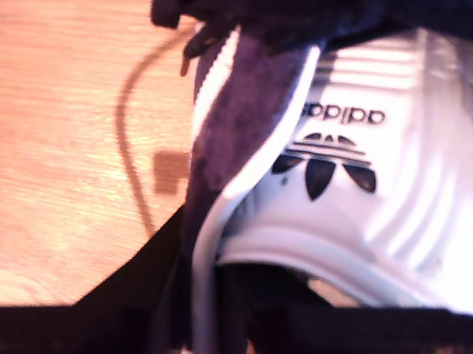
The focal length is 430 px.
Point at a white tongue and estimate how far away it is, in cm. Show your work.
Position in the image: (358, 184)
Endpoints: (354, 296), (378, 41)
Size in pixels = √((378 − 354)² + (296 − 41)²) = 256 px
Physical size ≈ 4.8 cm
Depth = focal length × physical size / size in pixels = 430 × 4.8 / 256 = 8.1 cm
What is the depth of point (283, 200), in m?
0.084
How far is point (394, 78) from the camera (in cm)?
8.5
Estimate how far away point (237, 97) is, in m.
0.087
